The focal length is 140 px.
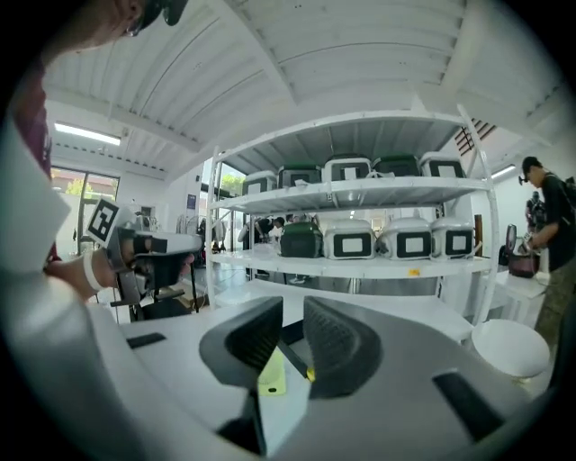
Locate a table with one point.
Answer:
(274,424)

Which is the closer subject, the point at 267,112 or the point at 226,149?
the point at 267,112

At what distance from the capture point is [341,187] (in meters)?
0.64

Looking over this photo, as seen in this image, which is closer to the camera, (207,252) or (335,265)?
(335,265)

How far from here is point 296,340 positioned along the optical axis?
510mm

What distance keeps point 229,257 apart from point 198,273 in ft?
9.36

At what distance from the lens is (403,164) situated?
0.62 m

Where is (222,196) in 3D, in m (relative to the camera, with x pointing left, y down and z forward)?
(2.774, -1.298, 5.031)

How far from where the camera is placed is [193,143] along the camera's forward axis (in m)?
1.96

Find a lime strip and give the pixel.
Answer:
(272,374)

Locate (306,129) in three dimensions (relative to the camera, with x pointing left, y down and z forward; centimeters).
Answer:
(-9.2, -62.4, 73.3)

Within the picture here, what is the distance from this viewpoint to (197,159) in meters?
2.20

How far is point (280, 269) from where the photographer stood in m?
0.76

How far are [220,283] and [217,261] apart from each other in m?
2.01

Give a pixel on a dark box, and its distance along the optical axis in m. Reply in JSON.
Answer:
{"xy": [290, 354], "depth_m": 0.448}

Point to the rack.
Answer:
[360, 192]

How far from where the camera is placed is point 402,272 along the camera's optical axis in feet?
1.68

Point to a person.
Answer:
(551, 226)

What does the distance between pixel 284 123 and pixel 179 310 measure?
2424 mm

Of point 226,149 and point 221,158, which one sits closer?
point 221,158

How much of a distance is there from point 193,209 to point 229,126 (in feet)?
10.36

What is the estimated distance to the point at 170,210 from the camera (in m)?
3.05
